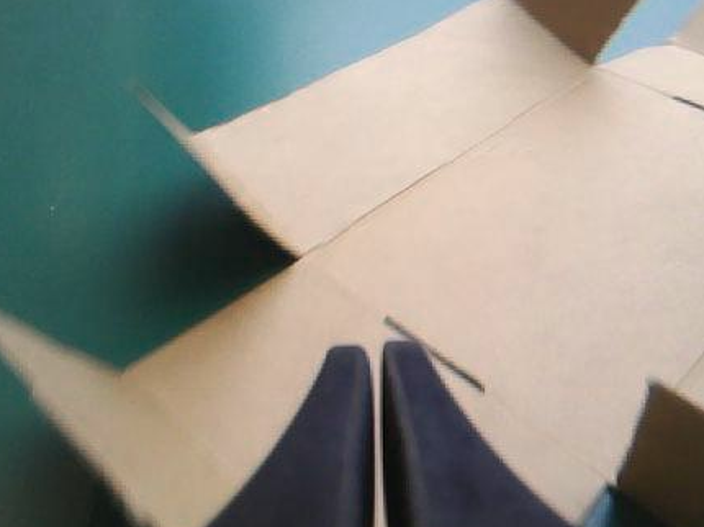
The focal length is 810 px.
How far past the fingertips, in the pointing direction, is the brown cardboard box at pixel (588, 231), in cm? Digits only. 30.6
What left-right shift would put the TCP in line with the brown cardboard box at pixel (588, 231), in cm? Digits only. Use signs: + is right. +12.2
